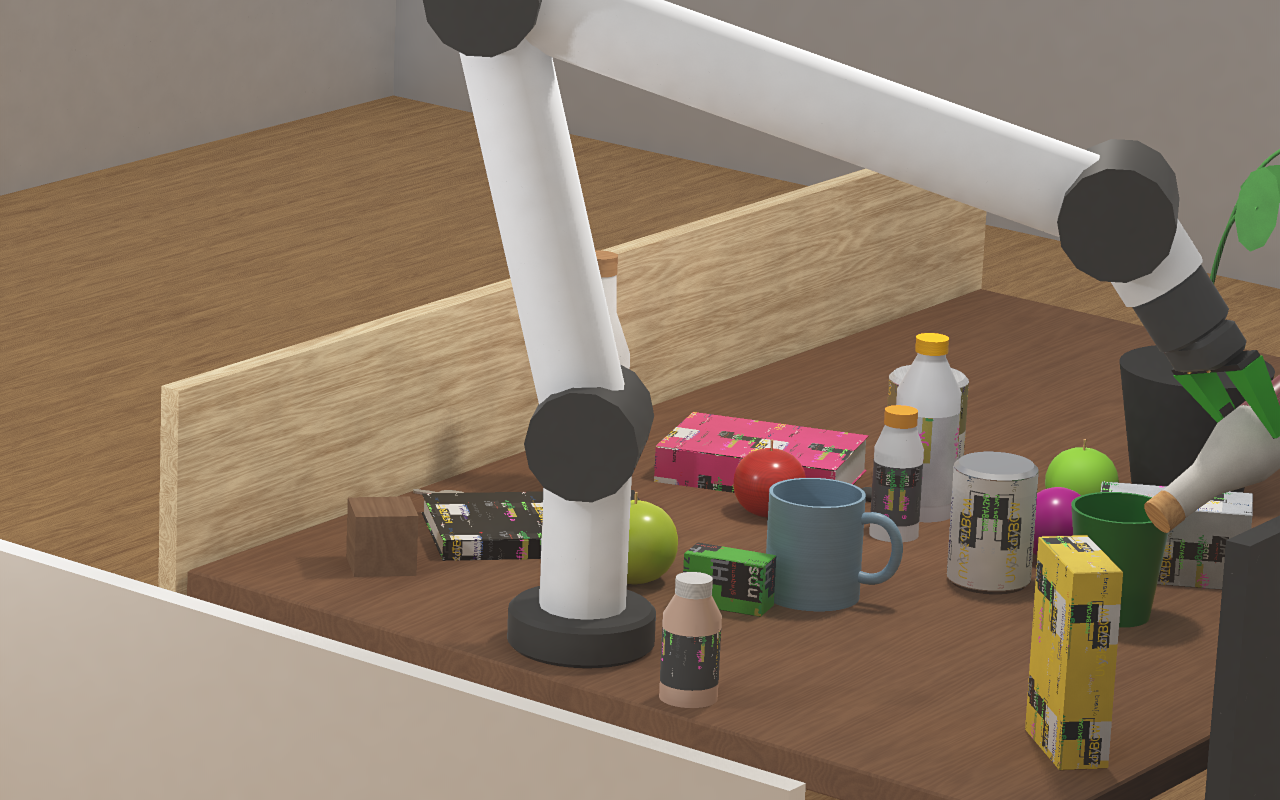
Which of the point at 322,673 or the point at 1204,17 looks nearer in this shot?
the point at 322,673

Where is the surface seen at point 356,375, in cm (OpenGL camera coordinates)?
(-25.4, 2.2, -435.0)

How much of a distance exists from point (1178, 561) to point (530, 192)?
2.400ft

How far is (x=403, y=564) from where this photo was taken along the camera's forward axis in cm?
421.1

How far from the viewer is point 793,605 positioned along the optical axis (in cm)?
417.4

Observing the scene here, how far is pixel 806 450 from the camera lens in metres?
4.498

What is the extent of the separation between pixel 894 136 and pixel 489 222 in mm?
4105

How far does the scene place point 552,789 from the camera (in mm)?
3520

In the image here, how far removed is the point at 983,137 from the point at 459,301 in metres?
0.745

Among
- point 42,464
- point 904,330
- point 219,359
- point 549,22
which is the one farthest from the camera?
point 219,359

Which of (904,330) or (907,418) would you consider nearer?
(907,418)

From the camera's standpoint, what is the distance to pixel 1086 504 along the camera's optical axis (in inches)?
165.16

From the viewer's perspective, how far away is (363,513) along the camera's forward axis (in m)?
4.200

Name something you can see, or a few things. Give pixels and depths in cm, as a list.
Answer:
- mug (822, 543): 415.4 cm
- box (1073, 652): 380.4 cm

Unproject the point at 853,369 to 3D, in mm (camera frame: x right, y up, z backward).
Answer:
(215, 31, -4883)

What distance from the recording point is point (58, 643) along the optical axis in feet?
12.445

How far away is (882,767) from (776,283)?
3.726ft

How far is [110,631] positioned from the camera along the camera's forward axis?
375.6cm
